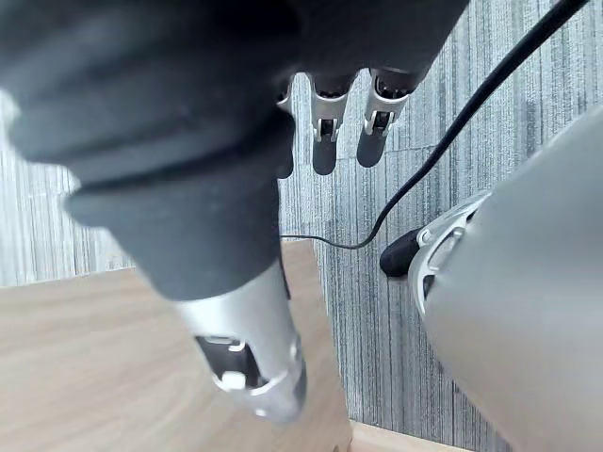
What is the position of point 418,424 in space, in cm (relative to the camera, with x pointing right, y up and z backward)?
(26.4, -39.2, -59.6)

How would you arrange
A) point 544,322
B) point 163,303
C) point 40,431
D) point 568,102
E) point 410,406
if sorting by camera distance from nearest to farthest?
point 544,322 < point 40,431 < point 163,303 < point 568,102 < point 410,406

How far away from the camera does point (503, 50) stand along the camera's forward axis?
0.499 metres

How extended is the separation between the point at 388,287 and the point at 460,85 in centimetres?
41.3

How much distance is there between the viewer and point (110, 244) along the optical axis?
96.2 centimetres

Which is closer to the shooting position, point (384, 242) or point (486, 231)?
point (486, 231)

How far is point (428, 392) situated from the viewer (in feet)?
1.921

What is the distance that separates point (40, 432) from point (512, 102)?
734 mm

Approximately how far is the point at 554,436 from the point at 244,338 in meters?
0.110

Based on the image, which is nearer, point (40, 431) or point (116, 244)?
point (40, 431)

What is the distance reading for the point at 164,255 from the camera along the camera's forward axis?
5.5 cm

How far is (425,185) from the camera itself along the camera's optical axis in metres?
0.568

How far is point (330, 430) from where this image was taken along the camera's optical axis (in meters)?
0.536

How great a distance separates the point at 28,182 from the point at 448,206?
1.503 meters

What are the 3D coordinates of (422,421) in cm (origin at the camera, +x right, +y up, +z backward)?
(27.0, -38.3, -59.2)

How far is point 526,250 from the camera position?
10.9cm

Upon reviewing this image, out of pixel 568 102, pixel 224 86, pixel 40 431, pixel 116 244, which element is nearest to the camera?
pixel 224 86

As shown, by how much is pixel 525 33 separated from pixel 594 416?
65.1 centimetres

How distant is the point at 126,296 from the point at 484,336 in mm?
266

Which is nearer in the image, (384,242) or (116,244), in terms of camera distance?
(384,242)

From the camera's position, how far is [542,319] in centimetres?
9.7

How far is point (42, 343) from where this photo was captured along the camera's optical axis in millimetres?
198

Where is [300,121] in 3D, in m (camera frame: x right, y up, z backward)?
(0.018, 0.274, -0.675)
